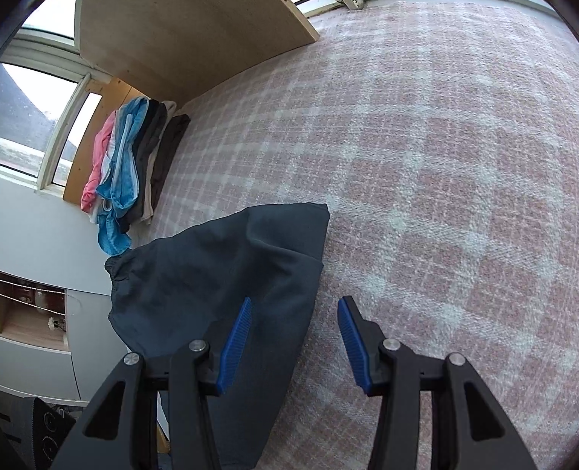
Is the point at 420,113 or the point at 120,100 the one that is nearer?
the point at 420,113

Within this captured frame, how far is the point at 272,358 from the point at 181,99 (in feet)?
1.932

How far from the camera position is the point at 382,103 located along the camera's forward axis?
149 millimetres

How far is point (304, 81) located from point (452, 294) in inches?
9.43

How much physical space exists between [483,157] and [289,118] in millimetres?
178

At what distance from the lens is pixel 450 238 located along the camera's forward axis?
10.5 cm

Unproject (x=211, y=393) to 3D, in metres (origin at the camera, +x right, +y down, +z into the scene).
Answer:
(-0.027, 0.054, 0.063)

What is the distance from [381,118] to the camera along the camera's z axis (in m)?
0.148

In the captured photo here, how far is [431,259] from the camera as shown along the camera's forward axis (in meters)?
0.110

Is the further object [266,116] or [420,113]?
[266,116]

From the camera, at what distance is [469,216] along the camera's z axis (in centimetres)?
10.0

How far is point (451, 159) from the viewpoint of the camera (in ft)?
0.365

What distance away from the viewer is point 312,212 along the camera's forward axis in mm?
152

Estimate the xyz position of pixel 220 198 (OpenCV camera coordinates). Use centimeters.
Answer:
(-7.9, -4.2, 25.7)

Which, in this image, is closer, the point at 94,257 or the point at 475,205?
the point at 475,205

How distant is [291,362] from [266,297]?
4.7 cm

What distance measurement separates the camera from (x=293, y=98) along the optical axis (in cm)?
21.8

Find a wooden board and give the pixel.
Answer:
(187, 35)
